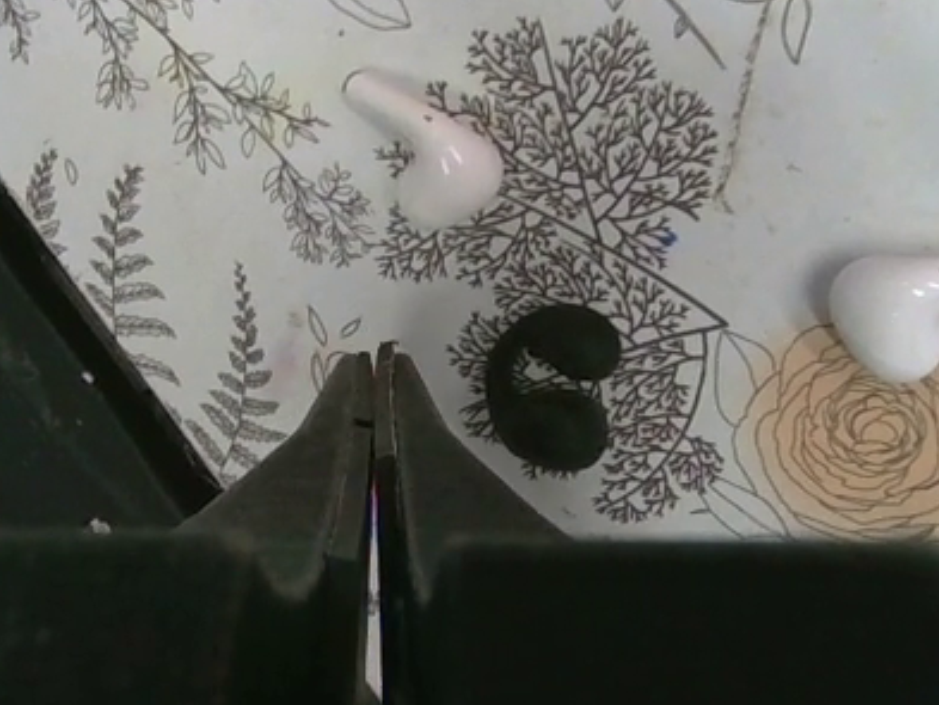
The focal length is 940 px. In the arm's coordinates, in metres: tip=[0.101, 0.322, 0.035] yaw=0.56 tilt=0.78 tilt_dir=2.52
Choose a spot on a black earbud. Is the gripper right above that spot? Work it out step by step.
Black earbud: pixel (553, 426)
Where the gripper would land: (419, 345)
Gap right in the picture: about 0.027 m
Gap up in the picture: about -0.008 m
Picture right, in the arm's axes = (cos(yaw), sin(yaw)) = (cos(0.56), sin(0.56)) = (0.847, 0.531)
Picture up, in the arm's axes = (-sin(yaw), cos(yaw)) = (-0.531, 0.847)
Move = gap right * picture right + gap up * picture up = 0.027 * (0.847, 0.531) + (-0.008) * (-0.531, 0.847) = (0.027, 0.008) m
New position = tip + move = (0.101, 0.322) + (0.027, 0.008) = (0.128, 0.330) m
Distance to move = sqrt(0.027^2 + 0.008^2) = 0.028 m
Lined up (within 0.02 m)? 0.028 >= 0.02, so no
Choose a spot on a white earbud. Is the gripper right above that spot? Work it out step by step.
White earbud: pixel (450, 180)
Where the gripper would land: (419, 345)
Gap right in the picture: about 0.009 m
Gap up in the picture: about 0.031 m
Picture right, in the arm's axes = (cos(yaw), sin(yaw)) = (cos(0.56), sin(0.56)) = (0.847, 0.531)
Picture up, in the arm's axes = (-sin(yaw), cos(yaw)) = (-0.531, 0.847)
Move = gap right * picture right + gap up * picture up = 0.009 * (0.847, 0.531) + 0.031 * (-0.531, 0.847) = (-0.009, 0.031) m
New position = tip + move = (0.101, 0.322) + (-0.009, 0.031) = (0.092, 0.353) m
Distance to move = sqrt((-0.009)^2 + 0.031^2) = 0.032 m
Lined up (within 0.02 m)? 0.032 >= 0.02, so no
